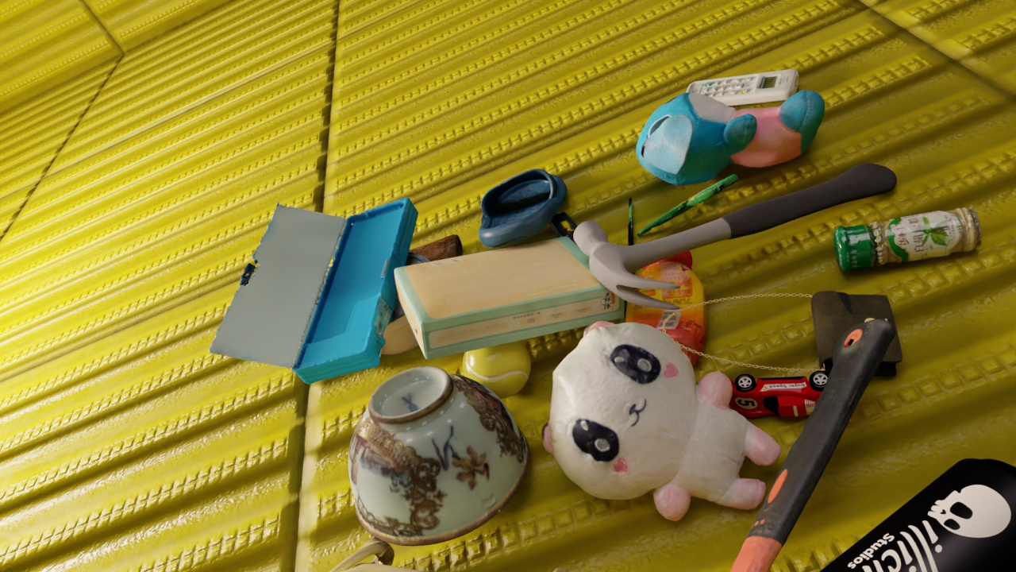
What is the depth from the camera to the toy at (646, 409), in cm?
56.4
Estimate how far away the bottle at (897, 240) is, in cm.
63.1
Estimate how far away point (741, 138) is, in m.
0.74
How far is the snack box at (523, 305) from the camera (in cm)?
71.3
